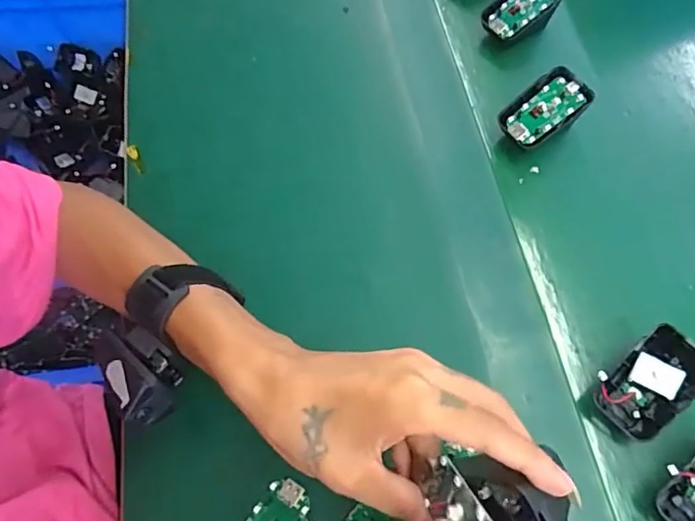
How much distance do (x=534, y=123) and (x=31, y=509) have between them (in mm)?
471

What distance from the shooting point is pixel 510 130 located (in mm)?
417

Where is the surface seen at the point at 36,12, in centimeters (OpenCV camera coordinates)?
(-42.3, -33.9, 71.7)

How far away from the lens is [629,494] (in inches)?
13.01

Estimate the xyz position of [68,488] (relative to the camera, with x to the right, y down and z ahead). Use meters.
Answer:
(-0.203, 0.166, 0.394)

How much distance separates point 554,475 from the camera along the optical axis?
0.228m

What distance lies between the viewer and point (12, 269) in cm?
31.4

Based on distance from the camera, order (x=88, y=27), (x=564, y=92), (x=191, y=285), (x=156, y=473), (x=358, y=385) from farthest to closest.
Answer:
1. (x=88, y=27)
2. (x=564, y=92)
3. (x=156, y=473)
4. (x=191, y=285)
5. (x=358, y=385)

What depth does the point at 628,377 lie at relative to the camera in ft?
1.099

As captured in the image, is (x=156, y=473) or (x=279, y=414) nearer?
(x=279, y=414)

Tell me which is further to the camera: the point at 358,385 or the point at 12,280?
the point at 12,280

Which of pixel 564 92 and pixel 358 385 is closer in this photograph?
pixel 358 385

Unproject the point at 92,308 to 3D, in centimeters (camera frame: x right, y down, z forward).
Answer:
(-34.2, 6.4, 71.9)

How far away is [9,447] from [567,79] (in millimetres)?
537

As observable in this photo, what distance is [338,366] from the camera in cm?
26.3

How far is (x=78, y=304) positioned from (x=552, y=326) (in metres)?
0.614

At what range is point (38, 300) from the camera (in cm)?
34.3

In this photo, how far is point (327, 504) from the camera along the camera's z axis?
1.065 ft

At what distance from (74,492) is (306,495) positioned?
0.188 meters

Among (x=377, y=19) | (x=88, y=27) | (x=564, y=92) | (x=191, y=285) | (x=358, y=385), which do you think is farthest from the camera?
(x=88, y=27)

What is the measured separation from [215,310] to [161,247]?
68 mm

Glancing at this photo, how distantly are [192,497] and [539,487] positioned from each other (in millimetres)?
228

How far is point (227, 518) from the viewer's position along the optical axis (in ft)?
1.092
